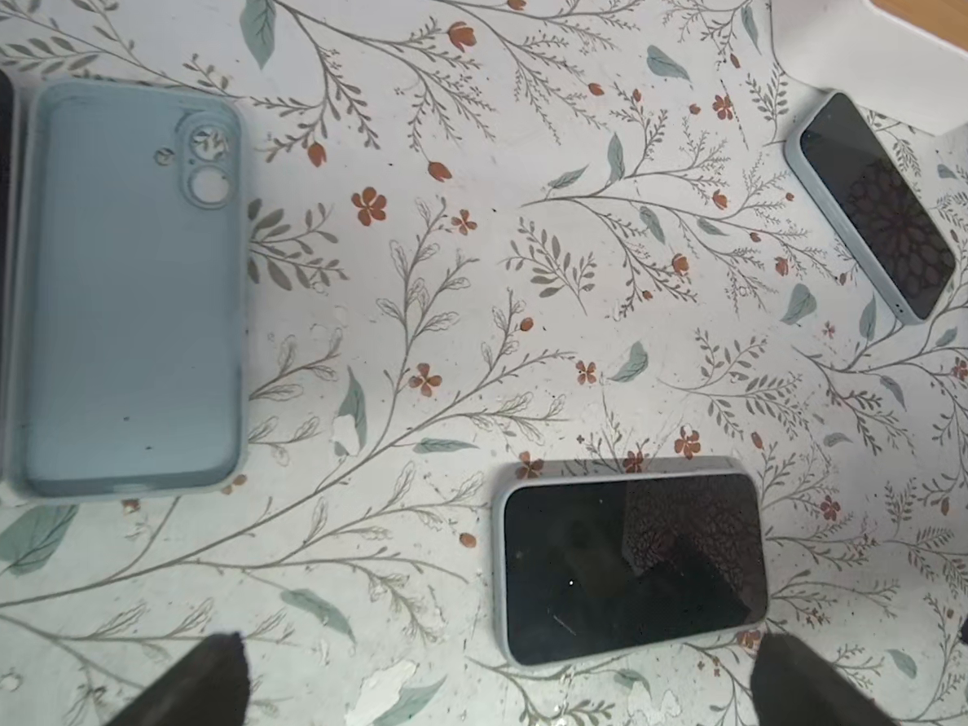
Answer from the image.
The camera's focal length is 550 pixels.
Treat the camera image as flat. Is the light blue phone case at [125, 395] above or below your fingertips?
The light blue phone case at [125, 395] appears above the fingertips in the camera image.
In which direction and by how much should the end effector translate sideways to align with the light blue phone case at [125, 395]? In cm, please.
About 14.4 cm to the left.
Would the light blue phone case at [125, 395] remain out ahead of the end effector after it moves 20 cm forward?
No.
